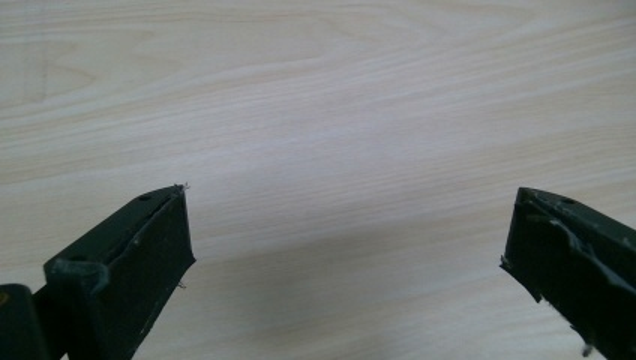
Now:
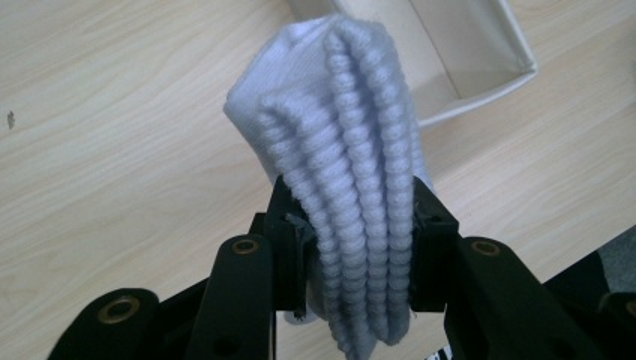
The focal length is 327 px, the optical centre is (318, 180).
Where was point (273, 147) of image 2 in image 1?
moved
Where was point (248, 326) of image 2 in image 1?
on the gripper
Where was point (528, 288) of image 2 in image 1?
on the gripper
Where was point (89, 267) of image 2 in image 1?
[196, 71]
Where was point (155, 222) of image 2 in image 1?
[326, 41]
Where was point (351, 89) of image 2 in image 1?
out of view
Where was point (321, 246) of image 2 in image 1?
moved
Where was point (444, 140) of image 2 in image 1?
out of view
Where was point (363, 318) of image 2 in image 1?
moved
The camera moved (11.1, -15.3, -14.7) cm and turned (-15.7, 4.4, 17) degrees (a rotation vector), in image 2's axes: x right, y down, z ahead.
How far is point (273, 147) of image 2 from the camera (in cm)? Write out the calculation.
Same point in image 1: it moved, so can't triangulate
Depth ≈ 8.8 cm
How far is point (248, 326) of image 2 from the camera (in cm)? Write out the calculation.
Same point in image 1: it moves with the camera, so can't triangulate
Depth ≈ 5.2 cm
